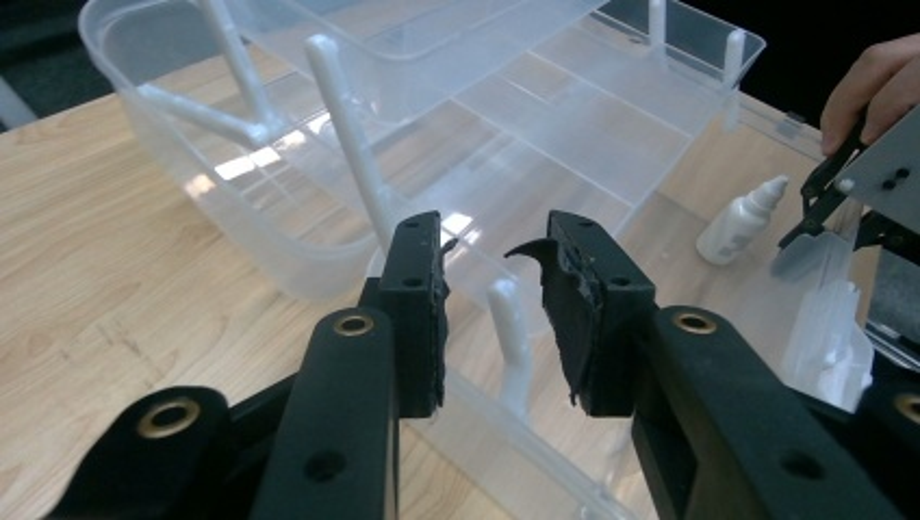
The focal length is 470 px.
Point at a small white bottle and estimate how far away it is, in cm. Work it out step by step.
Pixel: (740, 217)
Endpoints: (704, 258), (786, 176)
Apparent span = sqrt((786 - 704)^2 + (258 - 176)^2) = 116 px
True span: about 8.8 cm
Distance = focal length * true span / apparent span = 470 * 8.8 / 116 = 35.7 cm
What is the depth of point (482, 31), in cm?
16.5
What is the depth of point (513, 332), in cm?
16.5
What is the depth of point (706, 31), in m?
0.32
